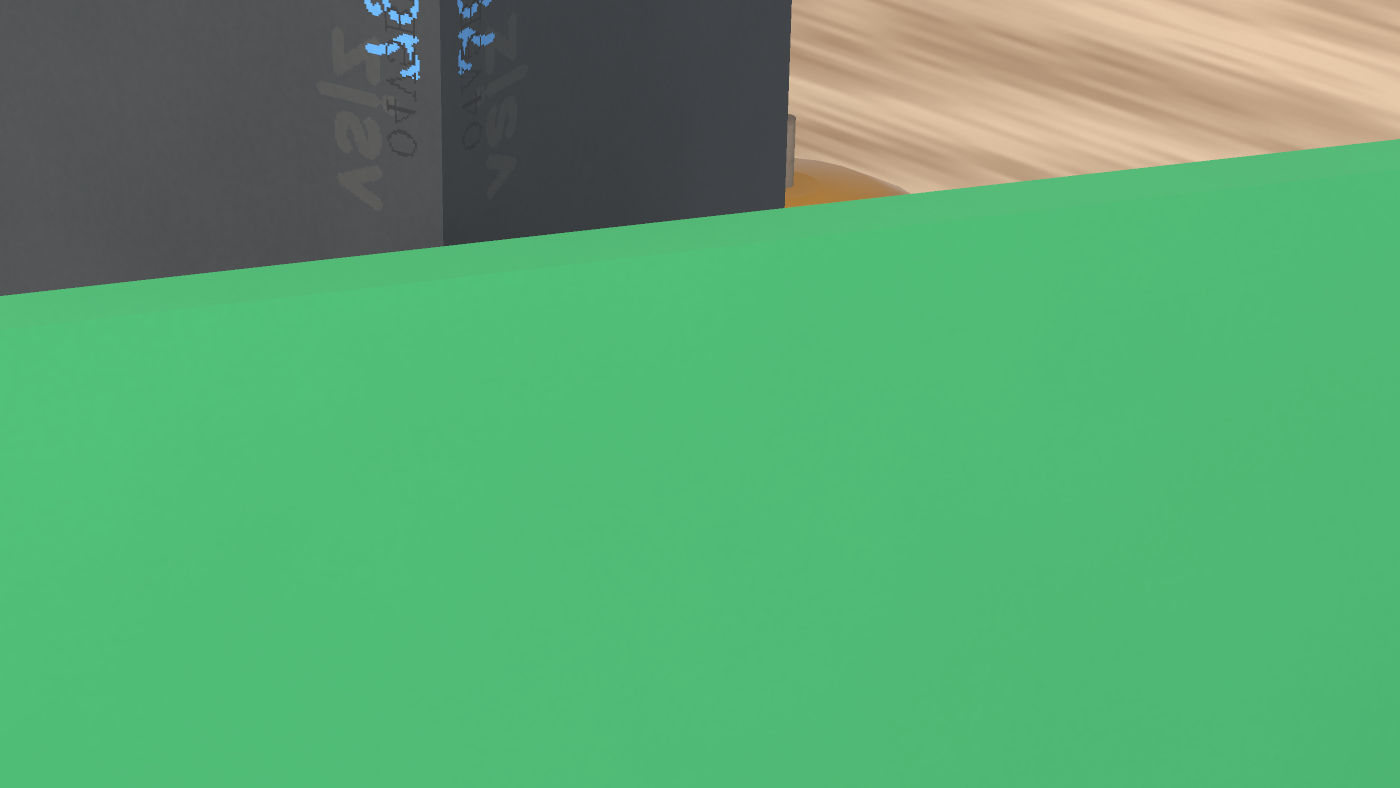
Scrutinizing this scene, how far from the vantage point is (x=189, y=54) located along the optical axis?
33.4 cm

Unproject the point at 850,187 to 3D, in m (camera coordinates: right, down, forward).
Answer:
(0.021, -0.029, 0.479)

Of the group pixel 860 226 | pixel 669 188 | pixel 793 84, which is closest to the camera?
pixel 860 226

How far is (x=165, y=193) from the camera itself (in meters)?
0.34

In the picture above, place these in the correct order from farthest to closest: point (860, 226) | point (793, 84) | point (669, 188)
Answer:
point (793, 84)
point (669, 188)
point (860, 226)

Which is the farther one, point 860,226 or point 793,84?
point 793,84

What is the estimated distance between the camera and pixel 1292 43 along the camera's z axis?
0.82 metres

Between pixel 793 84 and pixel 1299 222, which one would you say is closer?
pixel 1299 222

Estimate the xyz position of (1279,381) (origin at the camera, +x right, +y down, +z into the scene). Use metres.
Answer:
(0.059, -0.001, 0.347)

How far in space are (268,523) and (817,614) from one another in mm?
58

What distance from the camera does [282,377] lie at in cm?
31.2

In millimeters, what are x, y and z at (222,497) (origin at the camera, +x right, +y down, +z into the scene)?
(-44, 10, 315)

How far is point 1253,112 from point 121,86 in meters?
0.54

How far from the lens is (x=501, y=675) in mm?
333

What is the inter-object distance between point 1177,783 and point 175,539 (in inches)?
4.57

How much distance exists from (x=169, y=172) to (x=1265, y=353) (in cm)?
11.2

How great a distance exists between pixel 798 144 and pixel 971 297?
2.039 feet

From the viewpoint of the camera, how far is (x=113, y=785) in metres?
0.33

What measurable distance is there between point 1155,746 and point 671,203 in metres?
0.08

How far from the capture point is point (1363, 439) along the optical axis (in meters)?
0.35

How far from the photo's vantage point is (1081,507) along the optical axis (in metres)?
0.35

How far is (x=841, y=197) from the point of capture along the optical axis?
0.47 m
